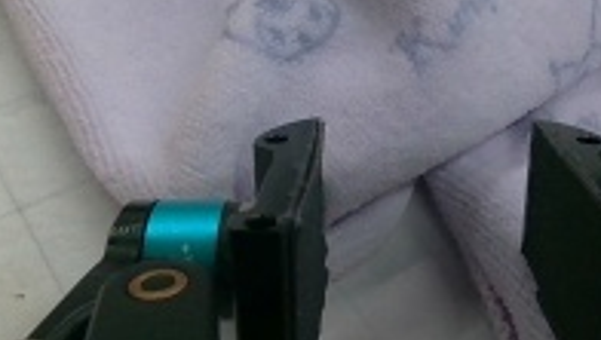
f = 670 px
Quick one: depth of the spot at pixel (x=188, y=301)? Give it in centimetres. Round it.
7 cm.
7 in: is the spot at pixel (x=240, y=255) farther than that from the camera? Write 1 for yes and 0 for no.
0
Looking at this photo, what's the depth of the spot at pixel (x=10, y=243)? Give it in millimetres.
116 mm.
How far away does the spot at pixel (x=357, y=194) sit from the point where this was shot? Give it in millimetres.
102 mm.
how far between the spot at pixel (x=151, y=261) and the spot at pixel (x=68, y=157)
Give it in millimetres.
59 mm.
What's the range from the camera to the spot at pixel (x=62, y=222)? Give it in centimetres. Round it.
12 cm.
